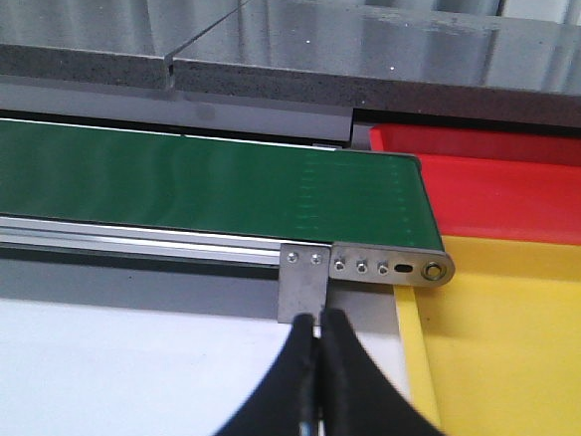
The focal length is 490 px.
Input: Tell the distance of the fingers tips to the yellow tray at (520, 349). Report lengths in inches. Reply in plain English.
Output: Measured at the fingertips, my distance to the yellow tray at (520, 349) is 10.7 in.
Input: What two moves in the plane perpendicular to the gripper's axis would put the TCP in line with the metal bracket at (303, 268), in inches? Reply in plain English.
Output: To line the gripper up with the metal bracket at (303, 268) in its own frame, it should move 0.5 in to the left and 3.0 in down.
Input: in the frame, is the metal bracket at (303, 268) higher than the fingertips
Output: Yes.
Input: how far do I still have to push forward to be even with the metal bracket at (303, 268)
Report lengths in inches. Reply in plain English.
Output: Along the gripper's pointing direction, the metal bracket at (303, 268) lies ahead of the fingertips by 7.7 in.
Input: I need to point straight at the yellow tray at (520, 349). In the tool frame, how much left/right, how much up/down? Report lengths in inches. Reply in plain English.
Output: In the tool frame, pointing the fingers straight at the yellow tray at (520, 349) calls for a shift of 5.4 in to the right and 5.3 in down.
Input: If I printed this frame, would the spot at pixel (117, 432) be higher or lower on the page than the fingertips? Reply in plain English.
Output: In the frame, the spot at pixel (117, 432) appears lower than the fingertips.
